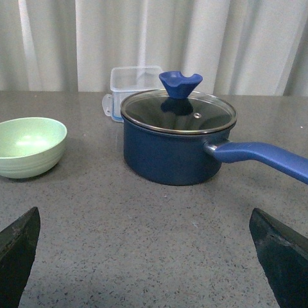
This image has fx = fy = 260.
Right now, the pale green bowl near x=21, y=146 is 37.6 centimetres from the gripper tips.
